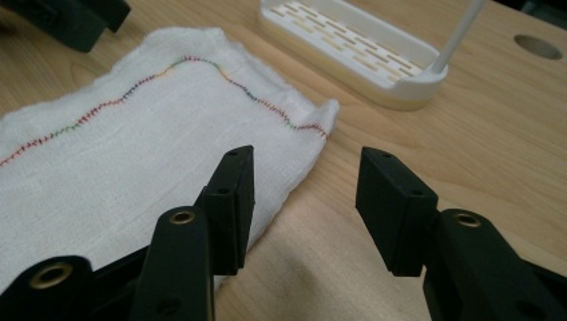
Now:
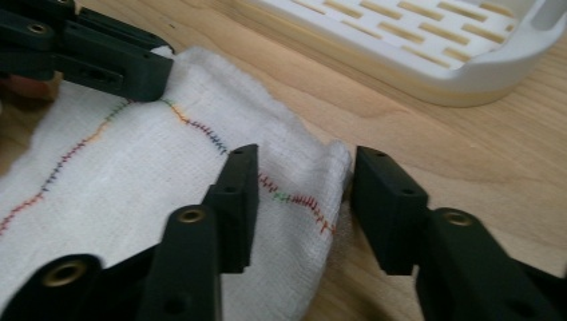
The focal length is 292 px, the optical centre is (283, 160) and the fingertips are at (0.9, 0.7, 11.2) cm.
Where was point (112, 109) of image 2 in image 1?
[175, 60]
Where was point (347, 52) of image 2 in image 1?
[330, 65]
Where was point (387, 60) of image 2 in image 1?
[354, 72]
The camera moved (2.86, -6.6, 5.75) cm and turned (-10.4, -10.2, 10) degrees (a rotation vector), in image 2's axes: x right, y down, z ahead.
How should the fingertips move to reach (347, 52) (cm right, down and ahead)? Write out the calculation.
Same point in image 1: (330, 65)
Lens distortion: small
With the camera's turn undone = (330, 65) rotated by (10.4, 10.2, -10) degrees = (367, -16)
Parallax in y = -16 - 52 = -68 px
Pixels from centre = -16 - 160 = -176 px
Depth = (focal length * move down - pixels from centre * move ahead) / parallax = (292 * (-6.6) - (-176) * 5.75) / (-68) = (-1927.2 - (-1012)) / (-68) = -915.2 / (-68) = 13.5 cm
Right of the camera = (x - centre x) * depth / focal length = (347 - 283) * 13.5 / 292 = 3.0 cm
Down from the camera = (y - centre y) * depth / focal length = (52 - 160) * 13.5 / 292 = -5.0 cm
Offset = (right, down, depth) - fingertips = (3.0, -5.0, 13.5) - (0.9, 0.7, 11.2) = (2.1, -5.7, 2.3) cm
Between the fingers? no
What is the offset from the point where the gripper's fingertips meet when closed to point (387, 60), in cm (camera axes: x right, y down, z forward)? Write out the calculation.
Same point in image 1: (354, 72)
Lens distortion: small
With the camera's turn undone = (354, 72) rotated by (10.4, 10.2, -10) degrees = (396, -15)
Parallax in y = -15 - 60 = -75 px
Pixels from centre = -15 - 160 = -175 px
Depth = (focal length * move down - pixels from centre * move ahead) / parallax = (292 * (-6.6) - (-175) * 5.75) / (-75) = (-1927.2 - (-1006.25)) / (-75) = -920.95 / (-75) = 12.3 cm
Right of the camera = (x - centre x) * depth / focal length = (387 - 283) * 12.3 / 292 = 4.4 cm
Down from the camera = (y - centre y) * depth / focal length = (60 - 160) * 12.3 / 292 = -4.2 cm
Offset = (right, down, depth) - fingertips = (4.4, -4.2, 12.3) - (0.9, 0.7, 11.2) = (3.5, -4.9, 1.1) cm
Between the fingers? no
